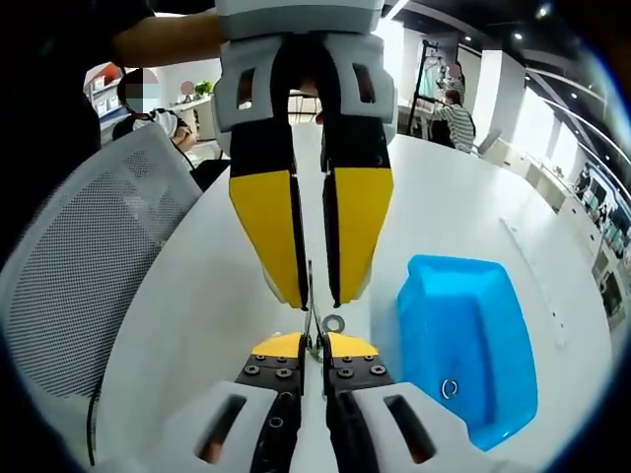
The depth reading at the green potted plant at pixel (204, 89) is 238.7 centimeters.
